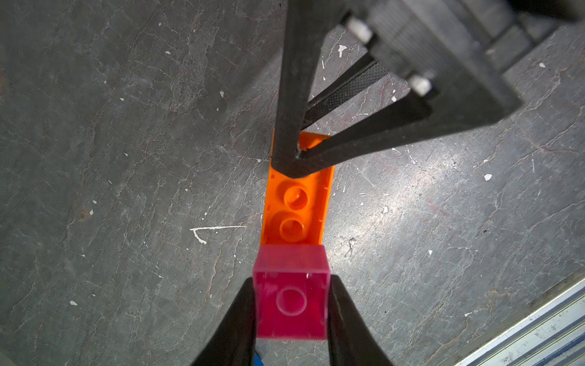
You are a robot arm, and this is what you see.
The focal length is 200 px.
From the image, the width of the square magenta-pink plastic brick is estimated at 0.03 meters.
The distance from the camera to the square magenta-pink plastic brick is 0.08 meters.
